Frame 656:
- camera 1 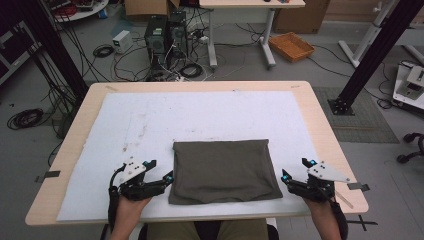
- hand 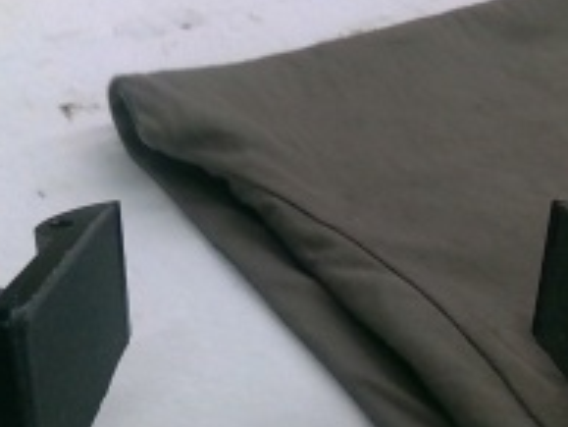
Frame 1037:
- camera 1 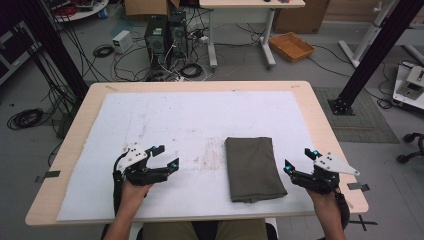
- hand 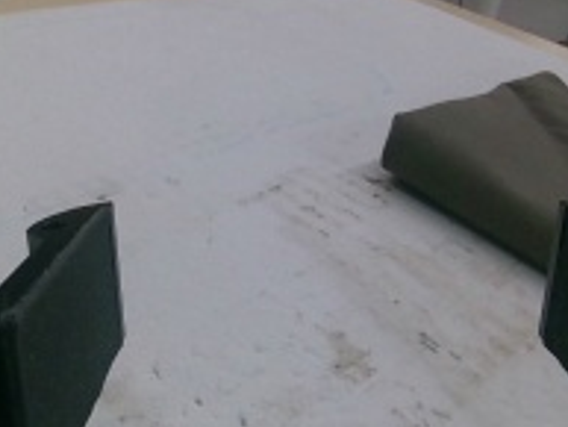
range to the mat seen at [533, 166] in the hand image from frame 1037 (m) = 0.30
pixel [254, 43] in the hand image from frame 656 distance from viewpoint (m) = 0.27
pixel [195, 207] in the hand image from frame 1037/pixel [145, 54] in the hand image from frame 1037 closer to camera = pixel [195, 207] in the hand image from frame 1037
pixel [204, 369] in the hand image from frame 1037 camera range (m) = 0.19
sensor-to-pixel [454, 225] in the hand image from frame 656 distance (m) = 0.20
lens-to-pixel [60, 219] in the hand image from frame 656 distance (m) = 0.10
